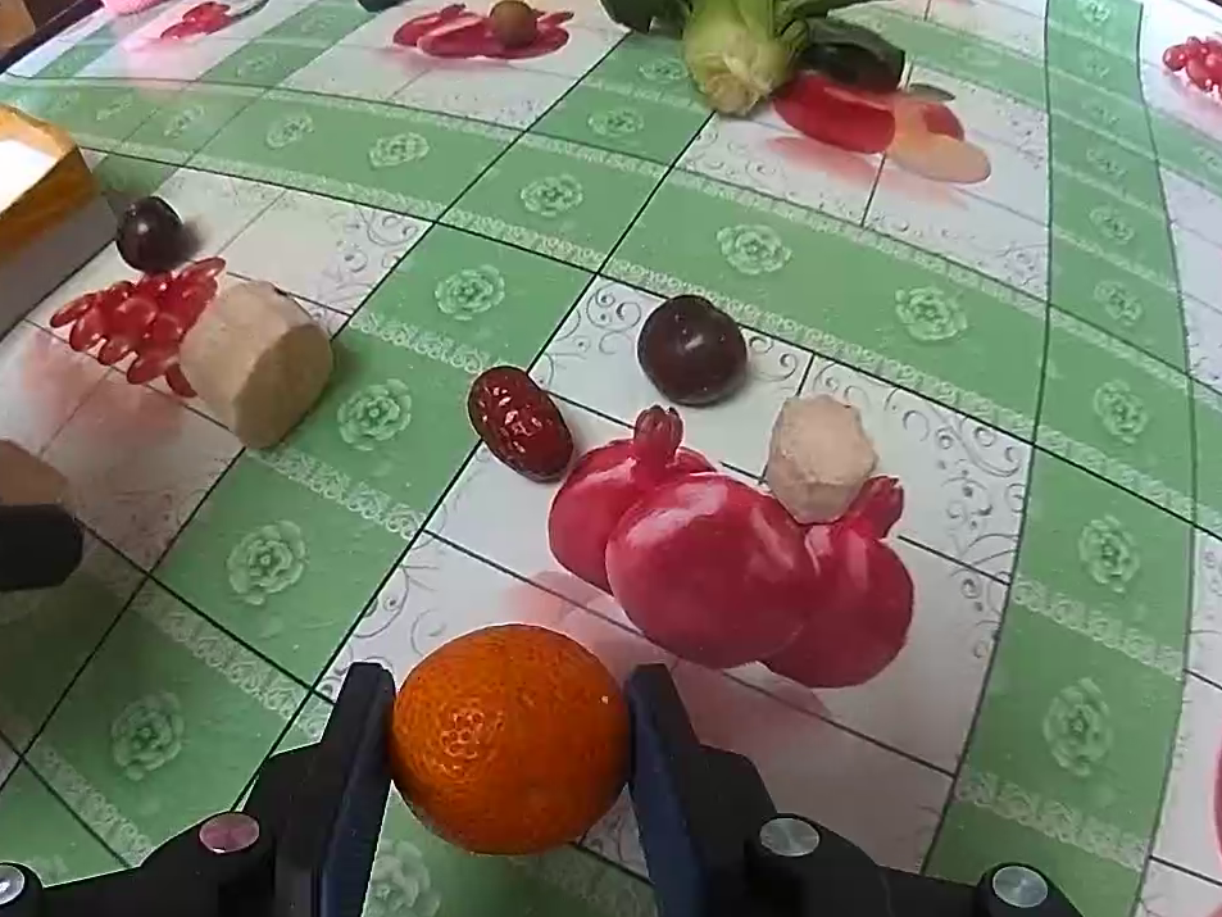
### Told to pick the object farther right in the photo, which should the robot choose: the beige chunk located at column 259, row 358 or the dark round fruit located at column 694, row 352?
The dark round fruit

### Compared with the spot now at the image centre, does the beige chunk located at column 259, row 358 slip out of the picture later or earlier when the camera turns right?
Earlier

